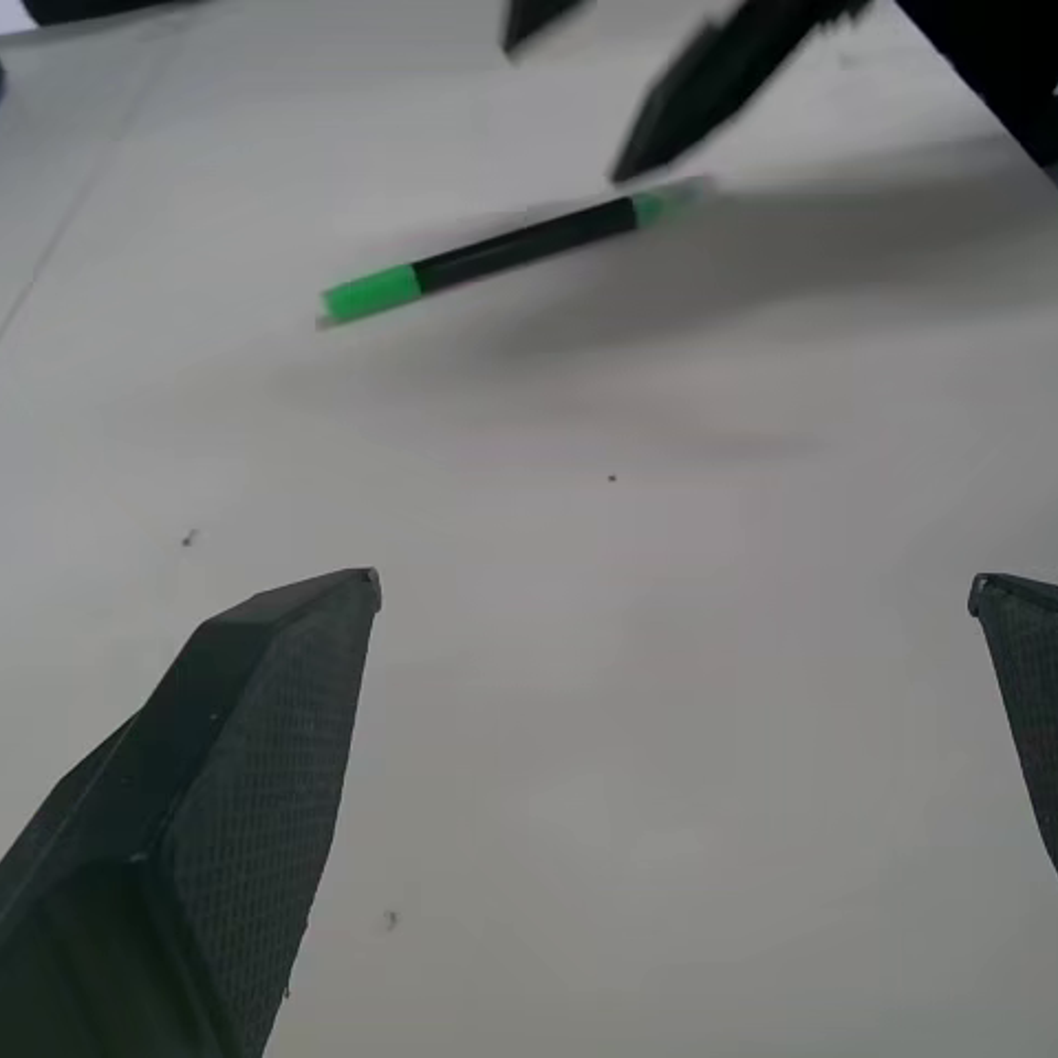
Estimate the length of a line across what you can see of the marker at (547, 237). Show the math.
True span ≈ 14.5 cm
Edges: (324, 309), (700, 189)
Apparent span = √((700 - 324)² + (309 - 189)²) = 395 px
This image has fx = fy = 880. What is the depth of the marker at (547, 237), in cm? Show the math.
Distance = focal length · true span / apparent span = 880 · 14.5 / 395 = 32.3 cm
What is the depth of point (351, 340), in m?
0.293
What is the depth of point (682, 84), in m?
0.245
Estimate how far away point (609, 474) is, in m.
0.233
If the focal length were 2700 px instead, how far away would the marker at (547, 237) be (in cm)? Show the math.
Distance = focal length · true span / apparent span = 2700 · 14.5 / 395 = 99.1 cm
